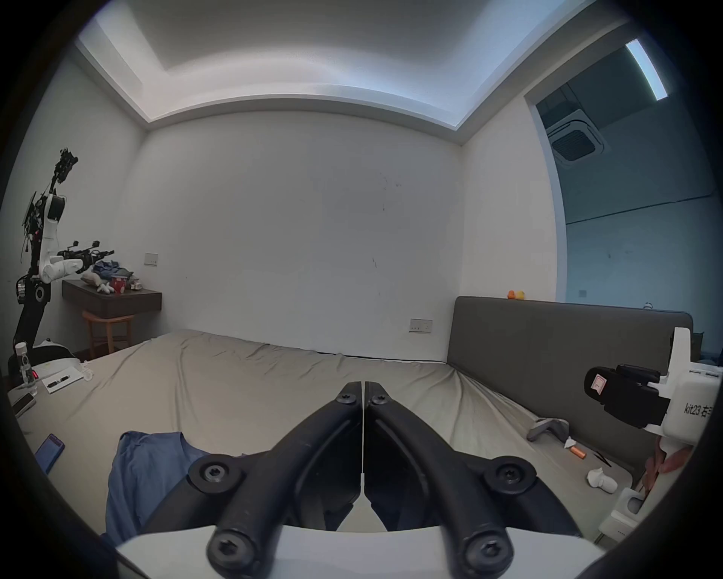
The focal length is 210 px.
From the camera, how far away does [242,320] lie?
1305 millimetres

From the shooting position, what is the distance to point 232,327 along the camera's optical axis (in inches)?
50.95

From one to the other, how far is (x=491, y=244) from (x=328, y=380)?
1.255 metres

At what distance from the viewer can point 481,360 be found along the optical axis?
1083mm

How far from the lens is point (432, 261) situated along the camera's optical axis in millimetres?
1496

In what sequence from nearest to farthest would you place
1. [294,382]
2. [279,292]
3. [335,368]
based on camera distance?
[294,382]
[335,368]
[279,292]

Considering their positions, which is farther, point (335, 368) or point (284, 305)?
point (284, 305)

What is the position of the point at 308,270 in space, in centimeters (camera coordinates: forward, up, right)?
(136.9, 13.1, -34.8)

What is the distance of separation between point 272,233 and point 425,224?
1.087 meters

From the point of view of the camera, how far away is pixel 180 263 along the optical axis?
1214 millimetres

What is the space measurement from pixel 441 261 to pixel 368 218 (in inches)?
24.38

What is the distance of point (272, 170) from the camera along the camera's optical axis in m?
1.309

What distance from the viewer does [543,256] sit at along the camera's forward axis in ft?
2.587

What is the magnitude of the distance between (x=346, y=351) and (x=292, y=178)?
49.77 inches

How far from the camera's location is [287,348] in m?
1.328

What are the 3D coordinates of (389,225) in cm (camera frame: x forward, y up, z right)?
(144.4, 45.3, 19.1)

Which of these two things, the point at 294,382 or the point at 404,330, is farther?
the point at 404,330

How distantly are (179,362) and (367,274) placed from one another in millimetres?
1221

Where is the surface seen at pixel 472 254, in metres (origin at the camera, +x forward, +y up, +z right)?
(1.411, 0.263, 0.802)

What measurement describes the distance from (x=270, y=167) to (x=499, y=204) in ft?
5.218

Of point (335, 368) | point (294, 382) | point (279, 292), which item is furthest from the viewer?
point (279, 292)

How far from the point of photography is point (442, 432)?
60.0 cm
